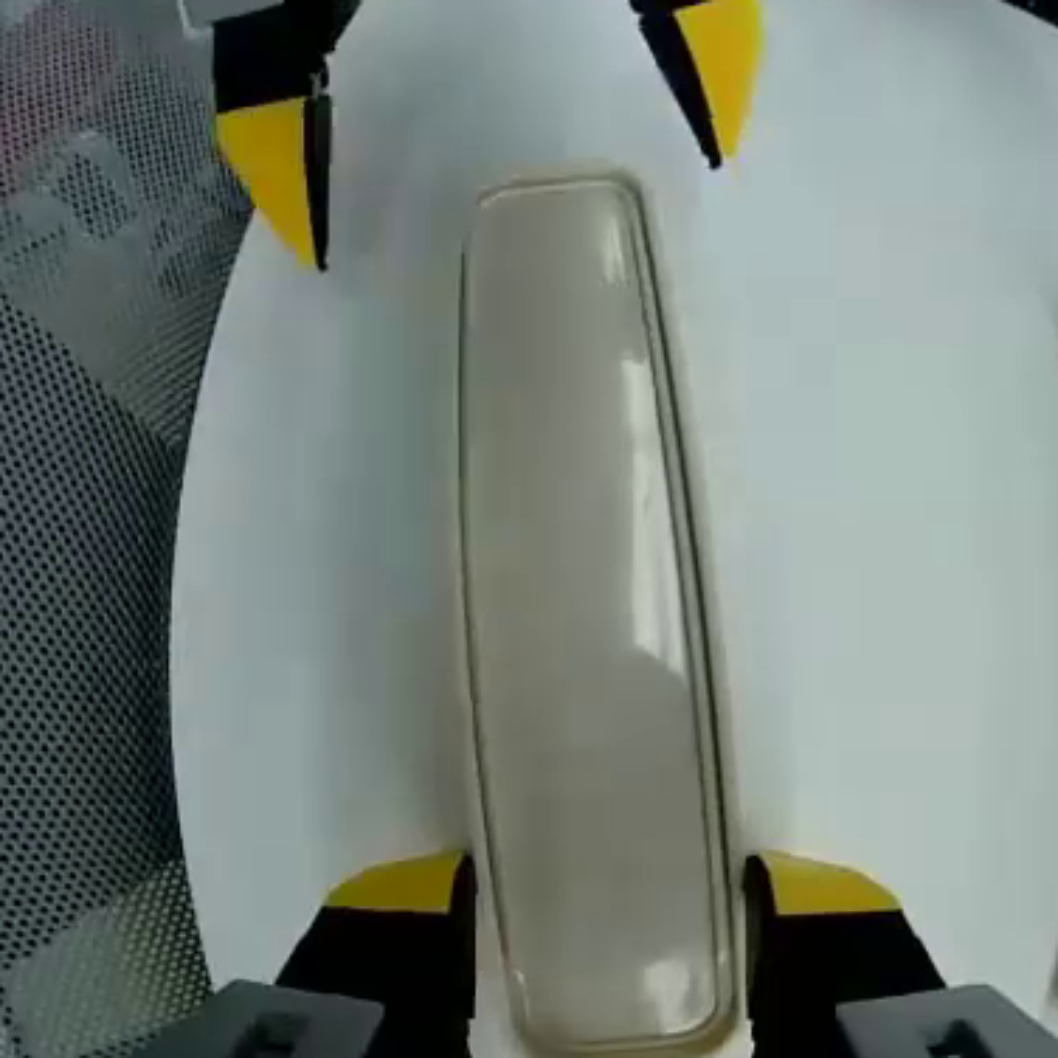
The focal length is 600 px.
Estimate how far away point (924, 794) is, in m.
0.123
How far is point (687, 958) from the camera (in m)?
0.115
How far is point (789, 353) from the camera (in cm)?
14.1
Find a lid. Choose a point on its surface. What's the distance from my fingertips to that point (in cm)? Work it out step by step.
Where the fingertips would meet: at (643, 840), depth ≈ 12.8 cm
Lid: at (586, 589), depth ≈ 13.0 cm
Ahead = object depth − fingertip depth = 13.0 − 12.8 = 0.2 cm
Right of the fingertips ≈ -1.3 cm
Down from the fingertips ≈ -5.7 cm
Straight-line distance = √(ahead² + right² + down²) = √(0.2² + (-1.3)² + (-5.7)²) = 5.8 cm
